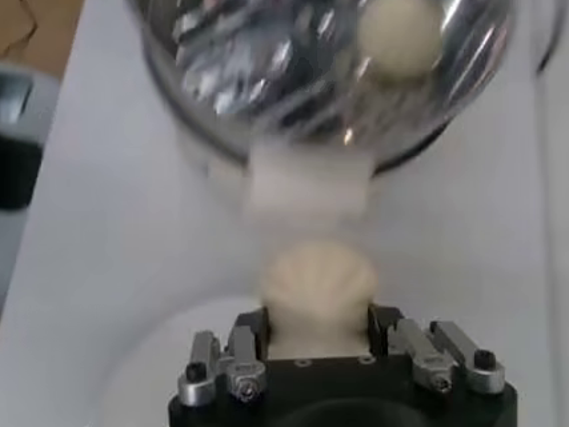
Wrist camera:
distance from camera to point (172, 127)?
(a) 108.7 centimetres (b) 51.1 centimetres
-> b
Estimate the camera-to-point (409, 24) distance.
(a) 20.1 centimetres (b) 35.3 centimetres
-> b
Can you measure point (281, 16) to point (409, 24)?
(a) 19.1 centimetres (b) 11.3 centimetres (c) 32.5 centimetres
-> b
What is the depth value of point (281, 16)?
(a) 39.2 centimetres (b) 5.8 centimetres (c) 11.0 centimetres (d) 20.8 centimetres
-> a
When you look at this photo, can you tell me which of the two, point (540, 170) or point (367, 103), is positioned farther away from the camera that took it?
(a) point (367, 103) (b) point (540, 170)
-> b
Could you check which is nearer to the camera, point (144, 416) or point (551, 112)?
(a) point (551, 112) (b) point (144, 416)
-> b
